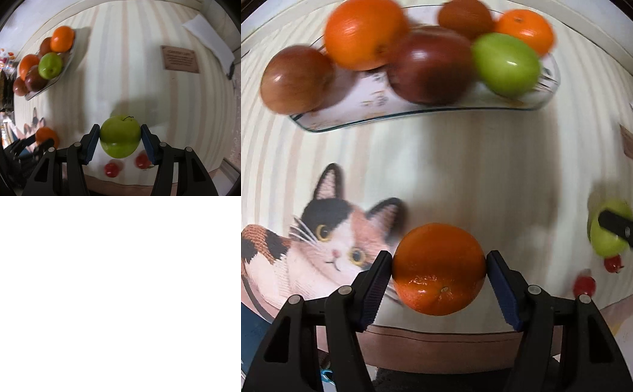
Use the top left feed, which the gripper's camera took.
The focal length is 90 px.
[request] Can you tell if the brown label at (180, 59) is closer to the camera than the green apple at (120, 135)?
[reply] no
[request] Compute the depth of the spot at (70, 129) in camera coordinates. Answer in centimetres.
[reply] ~16.7 centimetres
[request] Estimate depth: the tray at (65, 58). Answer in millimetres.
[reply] ~148 millimetres
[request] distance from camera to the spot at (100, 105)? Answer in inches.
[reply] ~6.0 inches
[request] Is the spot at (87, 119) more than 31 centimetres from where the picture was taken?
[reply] no
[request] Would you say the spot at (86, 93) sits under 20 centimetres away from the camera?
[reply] yes
